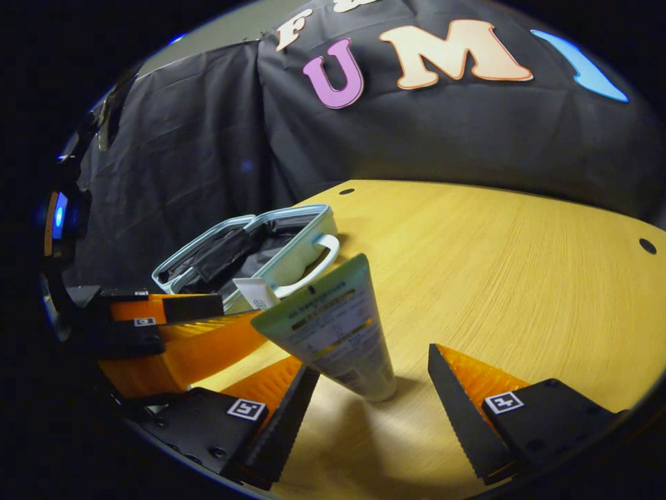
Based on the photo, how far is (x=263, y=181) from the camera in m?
1.083

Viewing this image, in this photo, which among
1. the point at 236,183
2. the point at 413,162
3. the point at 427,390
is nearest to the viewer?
the point at 427,390

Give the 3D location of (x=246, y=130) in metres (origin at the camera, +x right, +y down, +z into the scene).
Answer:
(-0.479, -0.693, 0.951)

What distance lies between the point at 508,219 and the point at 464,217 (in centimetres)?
9.0

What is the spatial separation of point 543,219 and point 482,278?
233 mm

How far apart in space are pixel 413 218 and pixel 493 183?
27.3cm

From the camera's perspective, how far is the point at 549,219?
0.877 feet

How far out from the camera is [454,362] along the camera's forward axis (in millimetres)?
102

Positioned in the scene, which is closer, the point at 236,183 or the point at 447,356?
the point at 447,356

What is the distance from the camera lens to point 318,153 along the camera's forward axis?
2.804 feet

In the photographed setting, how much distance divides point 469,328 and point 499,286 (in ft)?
0.261

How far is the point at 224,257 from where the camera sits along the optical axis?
410 millimetres

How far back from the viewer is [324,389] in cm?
18.3

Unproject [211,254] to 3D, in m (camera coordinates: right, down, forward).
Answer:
(-0.241, 0.008, 0.394)

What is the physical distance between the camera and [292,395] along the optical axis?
87mm

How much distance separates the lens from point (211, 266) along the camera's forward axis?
387 millimetres

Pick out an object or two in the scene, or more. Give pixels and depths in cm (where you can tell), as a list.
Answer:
- suitcase [304,239]: 34.6 cm
- larger tube [336,333]

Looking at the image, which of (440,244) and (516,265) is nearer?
(516,265)
